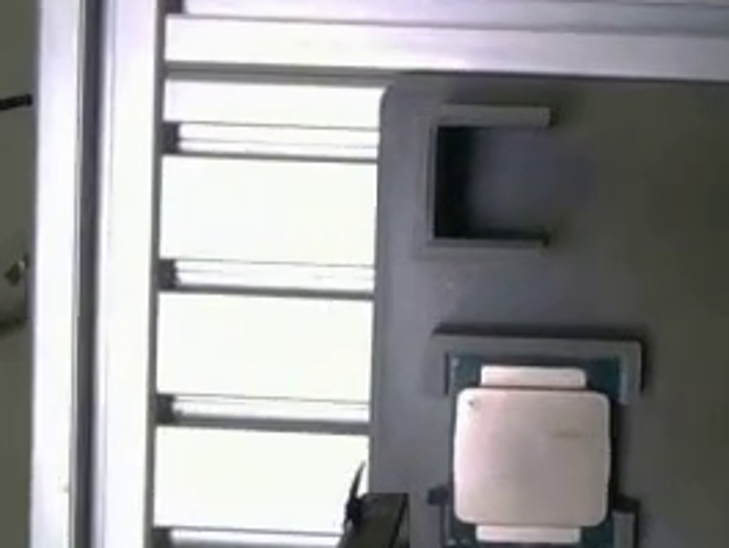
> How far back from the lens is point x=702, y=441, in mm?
303 millimetres.
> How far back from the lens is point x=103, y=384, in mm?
336 millimetres.
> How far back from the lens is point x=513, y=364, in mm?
297 millimetres.
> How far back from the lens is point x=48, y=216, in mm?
328 millimetres.
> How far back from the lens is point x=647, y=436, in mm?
305 millimetres.
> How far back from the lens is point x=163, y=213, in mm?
326 millimetres.
